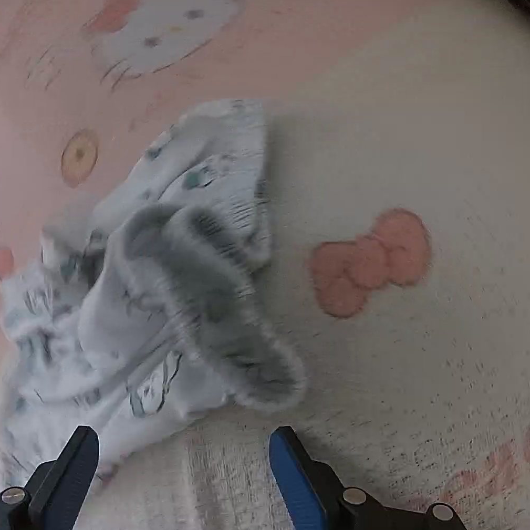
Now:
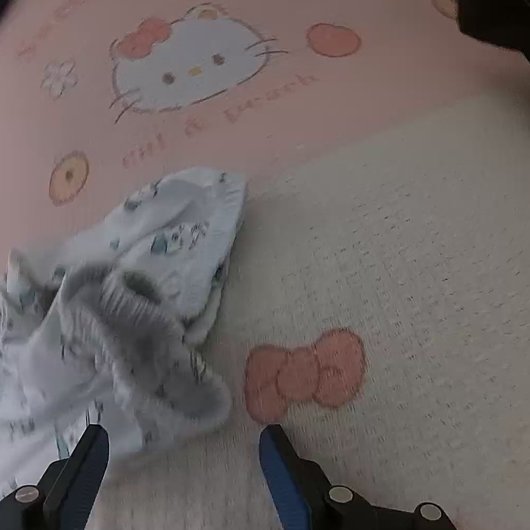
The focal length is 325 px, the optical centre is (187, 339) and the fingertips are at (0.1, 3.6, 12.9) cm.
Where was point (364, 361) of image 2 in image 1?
[427, 235]
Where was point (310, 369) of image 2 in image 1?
[377, 253]
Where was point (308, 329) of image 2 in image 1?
[363, 216]
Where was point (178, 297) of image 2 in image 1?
[229, 218]
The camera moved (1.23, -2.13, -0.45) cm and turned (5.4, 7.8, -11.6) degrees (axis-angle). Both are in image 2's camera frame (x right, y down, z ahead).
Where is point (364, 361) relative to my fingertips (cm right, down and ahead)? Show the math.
Same point in image 1: (427, 235)
Lens distortion: too large to triangulate
Estimated depth ≈ 12.3 cm
Right of the camera ≈ 7.5 cm
Down from the camera ≈ 1.0 cm
Offset = (right, down, depth) - fingertips = (7.5, 1.0, 12.3) - (0.1, 3.6, 12.9) = (7.4, -2.6, -0.6) cm
Is that point where the fingertips would close? no
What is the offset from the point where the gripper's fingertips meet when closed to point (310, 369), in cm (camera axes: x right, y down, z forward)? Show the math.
Same point in image 1: (377, 253)
Lens distortion: too large to triangulate
Estimated depth ≈ 13.7 cm
Right of the camera ≈ 5.5 cm
Down from the camera ≈ 1.3 cm
Offset = (right, down, depth) - fingertips = (5.5, 1.3, 13.7) - (0.1, 3.6, 12.9) = (5.4, -2.3, 0.8) cm
Is that point where the fingertips would close? no
